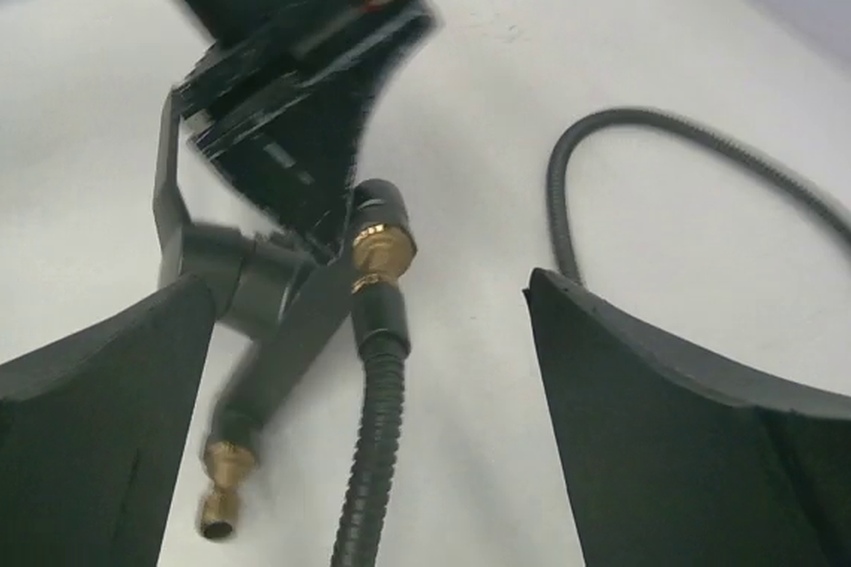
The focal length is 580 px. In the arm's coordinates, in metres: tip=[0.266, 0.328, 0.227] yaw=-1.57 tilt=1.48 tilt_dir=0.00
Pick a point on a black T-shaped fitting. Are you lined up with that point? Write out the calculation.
Black T-shaped fitting: pixel (258, 284)
Where the gripper would land if it went straight down: (376, 370)
Gap right in the image ≈ -0.058 m
Gap up in the image ≈ 0.059 m
Image right, in the arm's axes = (cos(yaw), sin(yaw)) = (cos(-1.57), sin(-1.57)) = (0.001, -1.000)
Image up, in the arm's axes = (-sin(yaw), cos(yaw)) = (1.000, 0.001)
Move = gap right × image right + gap up × image up = -0.058 × (0.001, -1.000) + 0.059 × (1.000, 0.001) = (0.059, 0.058) m
Goal = tip + move = (0.266, 0.328) + (0.059, 0.058) = (0.325, 0.386) m
Distance to move = √(0.059² + 0.058²) = 0.083 m
Lined up (within 0.02 m)? 0.083 ≥ 0.02, so no
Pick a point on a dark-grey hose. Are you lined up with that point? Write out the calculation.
Dark-grey hose: pixel (383, 450)
Where the gripper would land if it went straight down: (376, 370)
Gap right in the image ≈ 0.002 m
Gap up in the image ≈ -0.026 m
Image right, in the arm's axes = (cos(yaw), sin(yaw)) = (cos(-1.57), sin(-1.57)) = (0.001, -1.000)
Image up, in the arm's axes = (-sin(yaw), cos(yaw)) = (1.000, 0.001)
Move = gap right × image right + gap up × image up = 0.002 × (0.001, -1.000) + (-0.026) × (1.000, 0.001) = (-0.026, -0.002) m
Goal = tip + move = (0.266, 0.328) + (-0.026, -0.002) = (0.240, 0.326) m
Distance to move = √((-0.026)² + (-0.002)²) = 0.026 m
Lined up (within 0.02 m)? 0.026 ≥ 0.02, so no
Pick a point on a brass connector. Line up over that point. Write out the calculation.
Brass connector: pixel (383, 246)
Where the gripper would land if it went straight down: (376, 370)
Gap right in the image ≈ 0.002 m
Gap up in the image ≈ 0.056 m
Image right, in the arm's axes = (cos(yaw), sin(yaw)) = (cos(-1.57), sin(-1.57)) = (0.001, -1.000)
Image up, in the arm's axes = (-sin(yaw), cos(yaw)) = (1.000, 0.001)
Move = gap right × image right + gap up × image up = 0.002 × (0.001, -1.000) + 0.056 × (1.000, 0.001) = (0.056, -0.002) m
Goal = tip + move = (0.266, 0.328) + (0.056, -0.002) = (0.322, 0.326) m
Distance to move = √(0.056² + (-0.002)²) = 0.056 m
Already lined up (within 0.02 m)? 0.056 ≥ 0.02, so no
